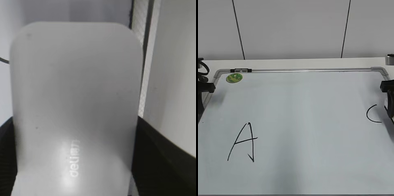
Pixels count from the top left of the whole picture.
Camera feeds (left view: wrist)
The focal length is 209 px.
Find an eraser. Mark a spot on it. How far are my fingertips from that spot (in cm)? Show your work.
Where the fingertips would meet: pixel (74, 129), depth: about 12.1 cm
Eraser: pixel (75, 98), depth: about 9.9 cm
Forward = object depth - fingertip depth = 9.9 - 12.1 = -2.2 cm
Right of the fingertips: about 0.1 cm
Down from the fingertips: about -1.9 cm
Straight-line distance = sqrt(forward^2 + right^2 + down^2) = sqrt((-2.2)^2 + 0.1^2 + (-1.9)^2) = 2.9 cm
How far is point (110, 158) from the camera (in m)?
0.11
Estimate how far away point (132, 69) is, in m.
0.10
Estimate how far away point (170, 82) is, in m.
0.19
